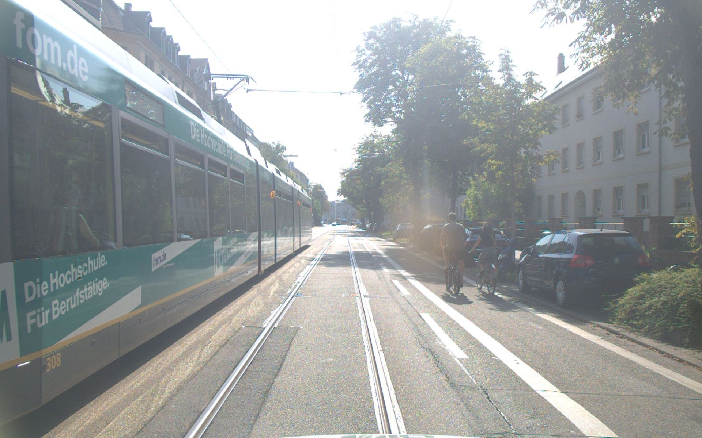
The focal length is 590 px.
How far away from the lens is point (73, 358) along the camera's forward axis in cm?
447

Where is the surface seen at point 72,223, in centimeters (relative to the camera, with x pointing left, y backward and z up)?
(241, -501, -6)

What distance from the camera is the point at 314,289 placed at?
13.8 m

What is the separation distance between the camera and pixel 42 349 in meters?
4.09

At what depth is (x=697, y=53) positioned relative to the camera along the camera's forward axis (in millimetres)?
9067

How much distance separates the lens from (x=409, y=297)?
1258 cm

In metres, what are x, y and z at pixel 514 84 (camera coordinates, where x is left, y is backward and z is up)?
(-5.11, -19.17, 4.07)

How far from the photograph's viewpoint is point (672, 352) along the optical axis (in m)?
7.72

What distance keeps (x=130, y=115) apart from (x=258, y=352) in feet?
9.91

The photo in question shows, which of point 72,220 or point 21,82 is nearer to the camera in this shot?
point 21,82

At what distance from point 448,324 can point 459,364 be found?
2.51 meters

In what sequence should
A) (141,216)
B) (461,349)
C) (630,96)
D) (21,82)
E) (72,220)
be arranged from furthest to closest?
1. (630,96)
2. (461,349)
3. (141,216)
4. (72,220)
5. (21,82)

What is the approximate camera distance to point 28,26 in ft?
13.3

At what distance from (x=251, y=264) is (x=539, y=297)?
6544 mm

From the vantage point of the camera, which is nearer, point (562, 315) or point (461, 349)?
point (461, 349)

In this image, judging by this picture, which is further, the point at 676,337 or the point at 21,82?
the point at 676,337

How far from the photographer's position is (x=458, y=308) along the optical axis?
36.6ft

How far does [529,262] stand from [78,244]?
11084 millimetres

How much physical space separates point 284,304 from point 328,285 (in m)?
3.22

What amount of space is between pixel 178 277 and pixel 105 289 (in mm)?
2170

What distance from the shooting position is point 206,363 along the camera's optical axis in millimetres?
6563

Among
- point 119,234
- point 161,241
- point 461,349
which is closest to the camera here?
point 119,234

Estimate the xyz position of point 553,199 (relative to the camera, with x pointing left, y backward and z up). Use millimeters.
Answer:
(-14565, -43779, 1167)
